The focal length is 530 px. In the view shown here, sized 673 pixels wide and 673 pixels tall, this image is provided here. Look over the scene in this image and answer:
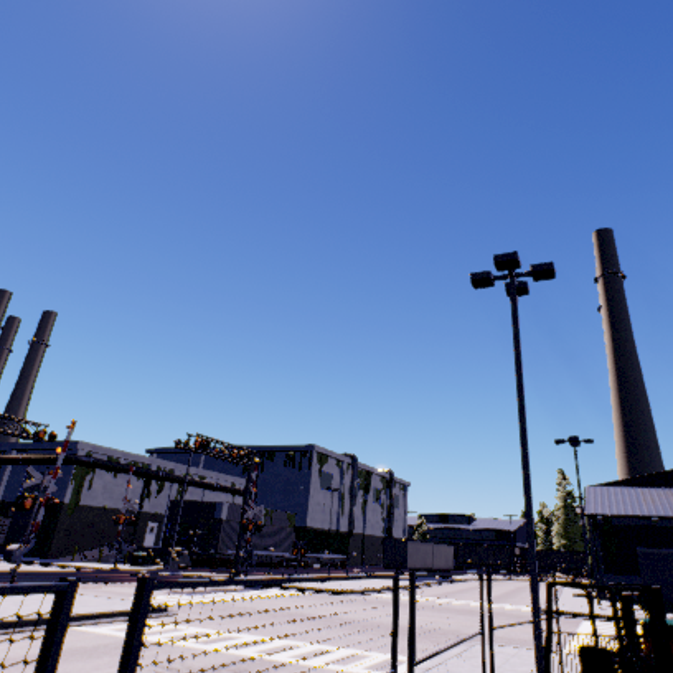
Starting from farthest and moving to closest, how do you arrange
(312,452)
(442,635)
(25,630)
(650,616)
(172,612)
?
(312,452), (172,612), (442,635), (25,630), (650,616)

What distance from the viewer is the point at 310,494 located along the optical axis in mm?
76285

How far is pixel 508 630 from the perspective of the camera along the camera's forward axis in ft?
71.7

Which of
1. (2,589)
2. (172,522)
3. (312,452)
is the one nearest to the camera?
(2,589)

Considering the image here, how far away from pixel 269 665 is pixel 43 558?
48.6 metres

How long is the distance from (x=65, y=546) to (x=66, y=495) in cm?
484

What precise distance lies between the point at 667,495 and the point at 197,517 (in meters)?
48.5

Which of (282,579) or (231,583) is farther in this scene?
(282,579)

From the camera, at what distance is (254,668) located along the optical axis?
12887mm

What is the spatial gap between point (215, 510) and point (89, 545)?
500 inches

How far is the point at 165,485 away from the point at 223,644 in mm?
54095

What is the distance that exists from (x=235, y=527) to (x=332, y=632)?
32.6 metres

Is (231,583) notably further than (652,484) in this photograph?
No

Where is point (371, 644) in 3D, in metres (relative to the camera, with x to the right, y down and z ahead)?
(1.18, 9.38, 17.04)

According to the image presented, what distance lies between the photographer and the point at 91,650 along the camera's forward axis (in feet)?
46.0

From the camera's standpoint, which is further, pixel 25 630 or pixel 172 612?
pixel 172 612

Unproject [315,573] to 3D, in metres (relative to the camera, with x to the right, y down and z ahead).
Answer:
(-1.70, 22.53, 53.09)

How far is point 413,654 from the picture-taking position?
463 cm

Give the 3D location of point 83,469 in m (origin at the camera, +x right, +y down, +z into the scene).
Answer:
(-25.21, 13.10, 56.31)

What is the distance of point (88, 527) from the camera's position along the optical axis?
57.1m

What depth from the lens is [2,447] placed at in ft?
198

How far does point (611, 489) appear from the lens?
41.0 meters

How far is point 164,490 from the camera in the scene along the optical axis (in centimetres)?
6604
